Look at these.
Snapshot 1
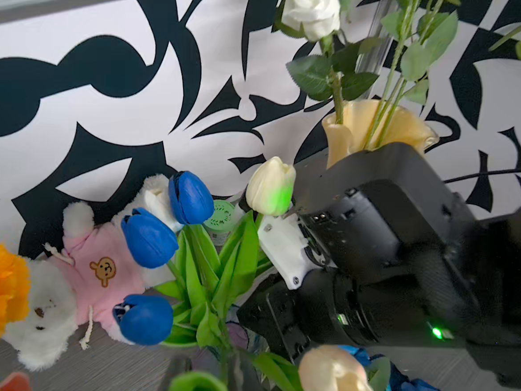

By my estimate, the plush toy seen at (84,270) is 38.7 centimetres from the camera.
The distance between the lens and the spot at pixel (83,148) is 38.3 centimetres.
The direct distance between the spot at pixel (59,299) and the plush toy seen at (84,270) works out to 4.8 centimetres.
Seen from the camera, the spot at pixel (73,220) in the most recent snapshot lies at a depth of 39.9 centimetres.
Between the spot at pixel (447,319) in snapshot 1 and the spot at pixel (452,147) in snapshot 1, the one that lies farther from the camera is the spot at pixel (452,147) in snapshot 1.
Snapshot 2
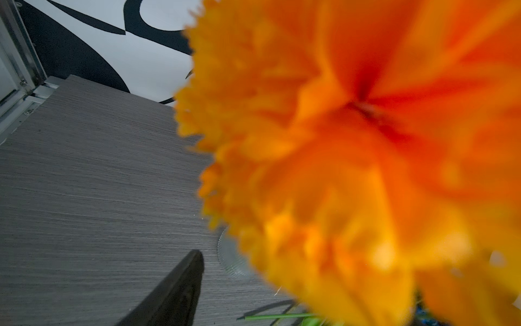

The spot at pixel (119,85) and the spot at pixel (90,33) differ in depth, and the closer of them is the spot at pixel (90,33).
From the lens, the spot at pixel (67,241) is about 23.1 centimetres away.
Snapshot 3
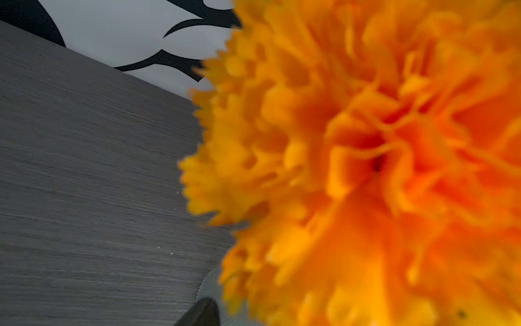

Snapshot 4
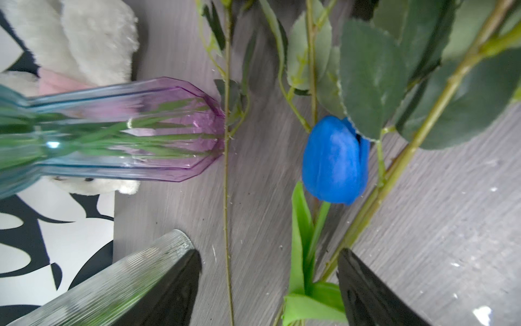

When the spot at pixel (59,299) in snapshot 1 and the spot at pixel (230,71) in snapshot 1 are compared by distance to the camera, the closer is the spot at pixel (59,299) in snapshot 1.
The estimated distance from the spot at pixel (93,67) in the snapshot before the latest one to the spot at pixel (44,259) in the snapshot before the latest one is 24.7 centimetres.
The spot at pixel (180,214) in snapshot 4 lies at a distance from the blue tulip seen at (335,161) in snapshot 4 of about 26.6 centimetres.
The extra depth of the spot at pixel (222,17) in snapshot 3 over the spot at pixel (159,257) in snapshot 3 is 6.4 centimetres.
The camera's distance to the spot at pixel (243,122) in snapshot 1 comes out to 58.2 centimetres.
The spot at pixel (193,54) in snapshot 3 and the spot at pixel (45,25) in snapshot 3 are 17.7 centimetres apart.
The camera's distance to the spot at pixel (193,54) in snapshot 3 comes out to 44.7 centimetres.
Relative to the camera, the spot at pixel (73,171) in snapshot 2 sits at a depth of 27.4 centimetres.
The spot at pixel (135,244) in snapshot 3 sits 33.8 centimetres from the camera.
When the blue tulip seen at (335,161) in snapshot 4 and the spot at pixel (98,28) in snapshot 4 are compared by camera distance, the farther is the spot at pixel (98,28) in snapshot 4.
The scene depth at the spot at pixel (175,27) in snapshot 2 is 32.1 centimetres.
